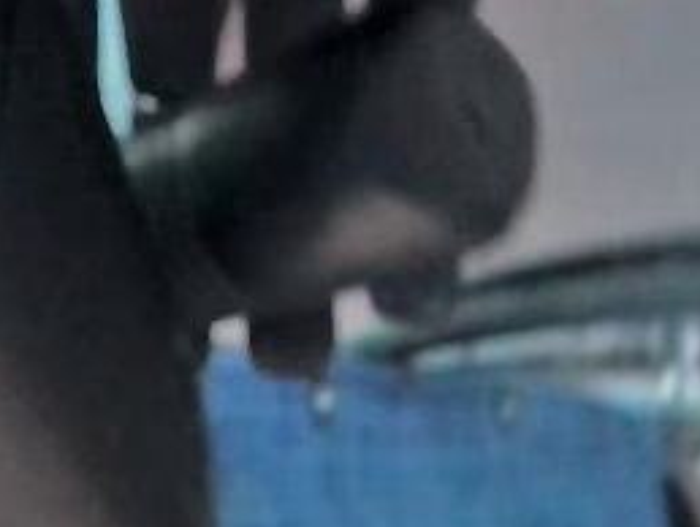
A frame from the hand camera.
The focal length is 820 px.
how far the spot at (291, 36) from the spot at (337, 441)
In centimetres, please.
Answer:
19.2 centimetres
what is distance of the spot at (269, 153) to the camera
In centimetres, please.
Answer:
9.5 centimetres
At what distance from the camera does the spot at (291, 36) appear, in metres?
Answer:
0.117 metres
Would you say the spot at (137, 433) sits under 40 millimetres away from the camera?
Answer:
no
